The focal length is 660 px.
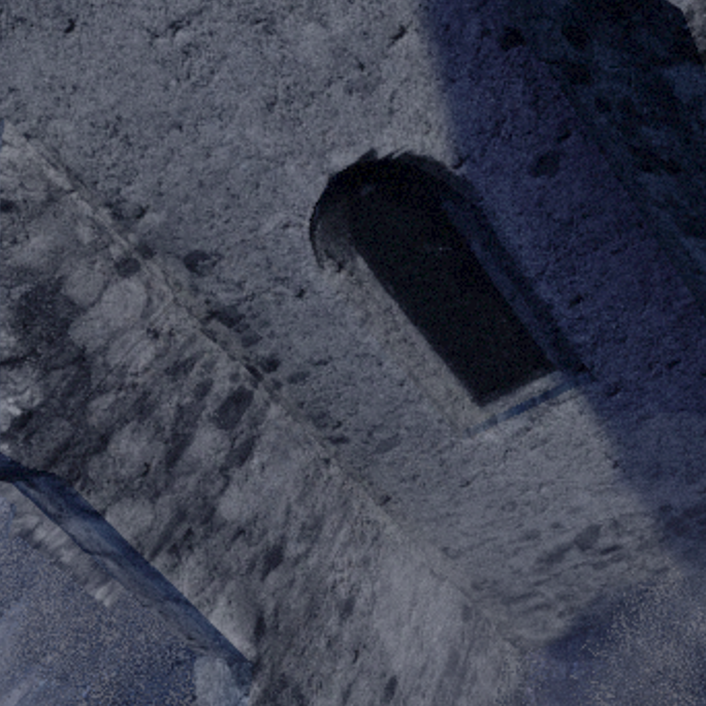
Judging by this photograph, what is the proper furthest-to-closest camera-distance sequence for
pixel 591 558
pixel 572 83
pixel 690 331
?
pixel 591 558
pixel 690 331
pixel 572 83

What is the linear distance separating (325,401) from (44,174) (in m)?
2.05

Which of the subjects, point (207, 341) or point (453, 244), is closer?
point (453, 244)

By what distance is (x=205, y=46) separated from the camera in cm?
328

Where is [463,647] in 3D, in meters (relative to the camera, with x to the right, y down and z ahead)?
(0.84, 2.08, 5.07)

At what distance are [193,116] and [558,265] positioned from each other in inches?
83.8

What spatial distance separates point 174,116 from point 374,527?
2893 mm

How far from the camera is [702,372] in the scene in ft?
12.6

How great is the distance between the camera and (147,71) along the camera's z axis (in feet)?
11.2

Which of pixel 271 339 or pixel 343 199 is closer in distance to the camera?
pixel 343 199

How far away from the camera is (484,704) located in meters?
5.10

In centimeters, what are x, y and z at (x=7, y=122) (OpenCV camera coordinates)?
(-173, -121, 361)

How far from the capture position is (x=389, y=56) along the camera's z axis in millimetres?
3124

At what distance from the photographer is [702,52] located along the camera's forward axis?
200 centimetres

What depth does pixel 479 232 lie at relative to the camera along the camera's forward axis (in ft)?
12.3

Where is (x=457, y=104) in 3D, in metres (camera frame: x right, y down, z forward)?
(0.53, -1.27, 3.19)

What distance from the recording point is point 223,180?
12.1ft

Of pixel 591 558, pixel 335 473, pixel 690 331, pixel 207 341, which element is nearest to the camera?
pixel 690 331

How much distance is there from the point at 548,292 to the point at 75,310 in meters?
2.52

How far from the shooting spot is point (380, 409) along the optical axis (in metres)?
4.42

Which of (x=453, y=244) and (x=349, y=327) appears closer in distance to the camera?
(x=453, y=244)

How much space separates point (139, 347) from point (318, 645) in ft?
6.67

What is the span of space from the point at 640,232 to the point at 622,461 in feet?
5.55
